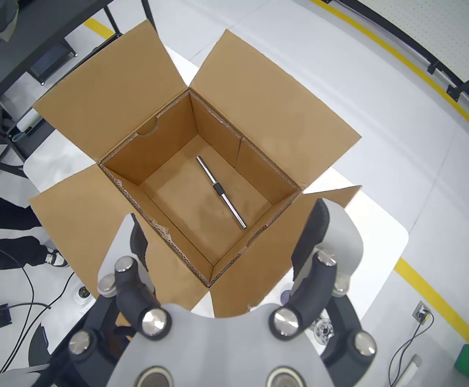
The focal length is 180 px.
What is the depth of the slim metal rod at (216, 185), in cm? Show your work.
True size ~ 22.5 cm
Edge pixels: (196, 157), (246, 227)
Size in pixels = sqrt((246 - 196)**2 + (227 - 157)**2) = 86 px
Distance from the camera = focal length * true size / size in pixels = 180 * 22.5 / 86 = 47.1 cm
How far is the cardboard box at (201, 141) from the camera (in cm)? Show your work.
True size ~ 45.1 cm
Edge pixels: (80, 278), (272, 62)
Size in pixels = sqrt((272 - 80)**2 + (278 - 62)**2) = 289 px
Distance from the camera = focal length * true size / size in pixels = 180 * 45.1 / 289 = 28.1 cm
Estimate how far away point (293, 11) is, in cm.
153.7
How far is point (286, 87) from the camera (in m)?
0.291
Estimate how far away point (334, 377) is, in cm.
5.1
